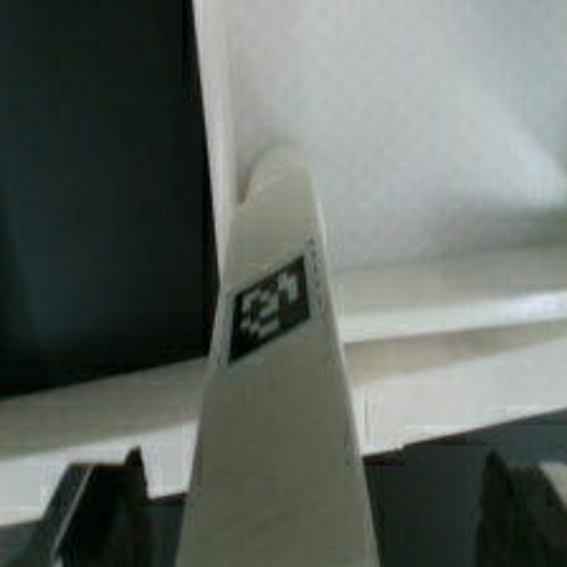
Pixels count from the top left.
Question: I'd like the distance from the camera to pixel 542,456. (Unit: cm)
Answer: Around 21.5 centimetres.

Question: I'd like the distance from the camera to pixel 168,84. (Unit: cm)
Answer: Around 16.6 centimetres.

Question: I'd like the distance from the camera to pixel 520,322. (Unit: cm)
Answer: Around 16.6 centimetres.

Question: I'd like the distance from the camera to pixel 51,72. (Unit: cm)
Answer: Around 16.3 centimetres.

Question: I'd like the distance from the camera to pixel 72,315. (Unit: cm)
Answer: Around 19.0 centimetres.

